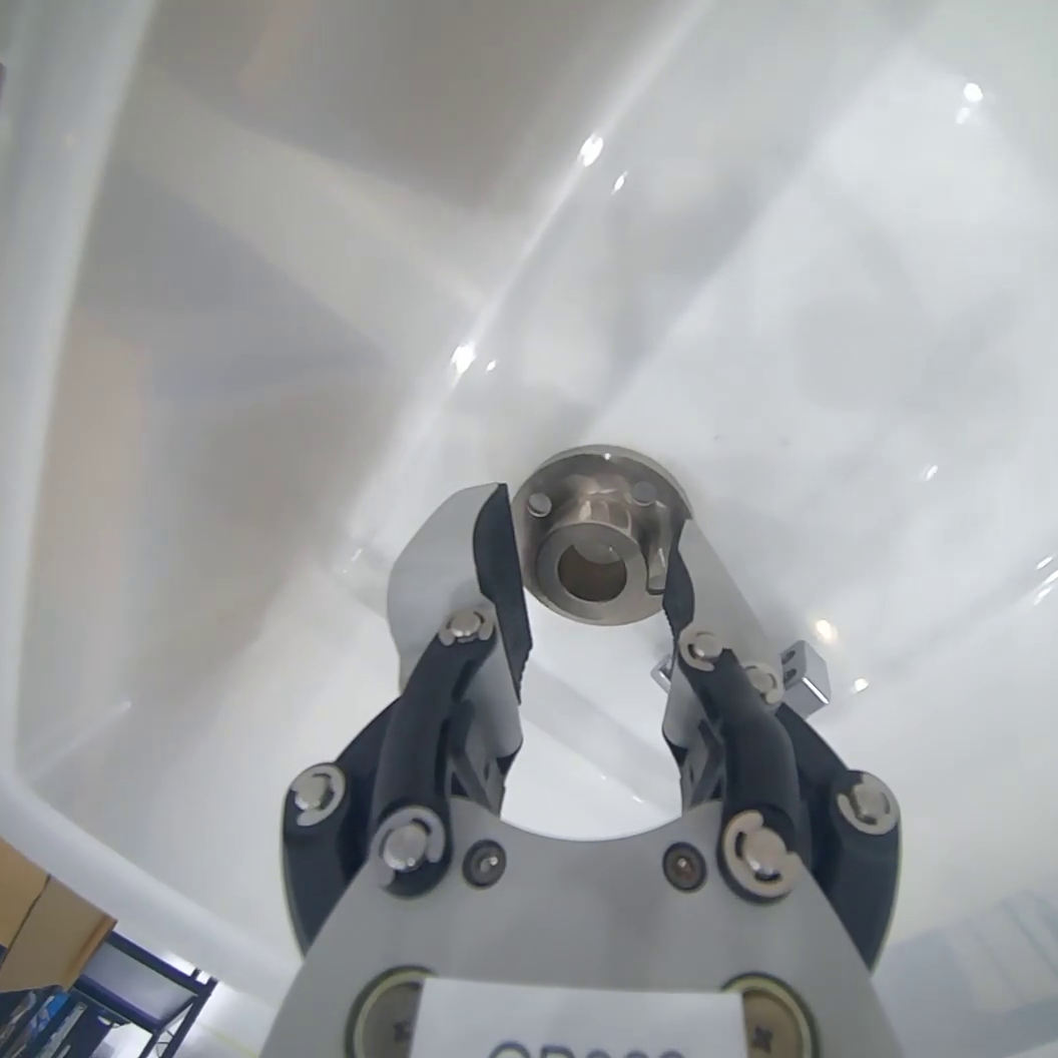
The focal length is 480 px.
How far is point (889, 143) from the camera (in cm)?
9.3
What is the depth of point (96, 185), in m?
0.117
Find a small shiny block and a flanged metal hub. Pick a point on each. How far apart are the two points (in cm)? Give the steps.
Small shiny block: pixel (800, 684), depth ~ 13.5 cm
Flanged metal hub: pixel (619, 489), depth ~ 12.9 cm
Difference in the image plane ~ 7.6 cm
Depth difference = 13.5 - 12.9 = 0.6 cm
Straight-line distance = sqrt(difference in the image plane**2 + depth difference**2) = sqrt(7.6**2 + 0.6**2) = 7.6 cm
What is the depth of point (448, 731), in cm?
7.7
